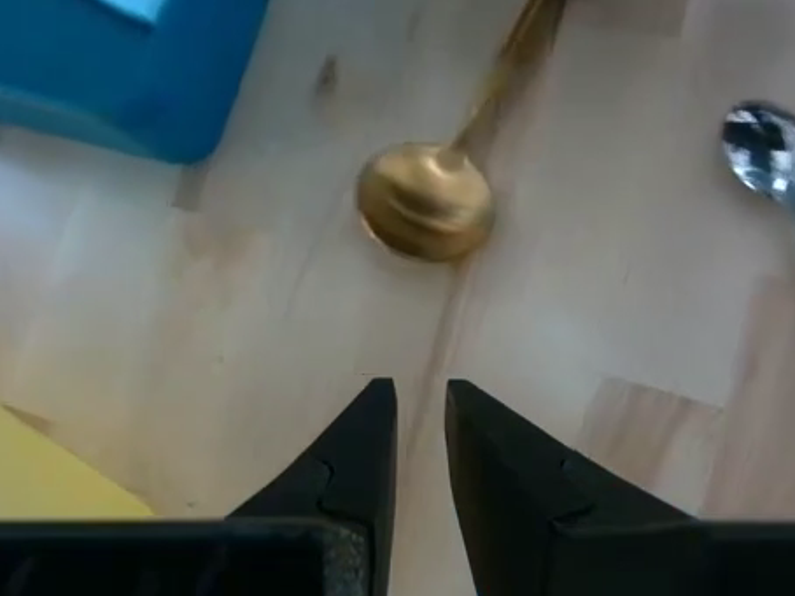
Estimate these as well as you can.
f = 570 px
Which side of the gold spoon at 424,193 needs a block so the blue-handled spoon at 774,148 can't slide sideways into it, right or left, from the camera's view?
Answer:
right
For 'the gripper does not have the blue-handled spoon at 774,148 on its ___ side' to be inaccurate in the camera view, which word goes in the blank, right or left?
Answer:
right
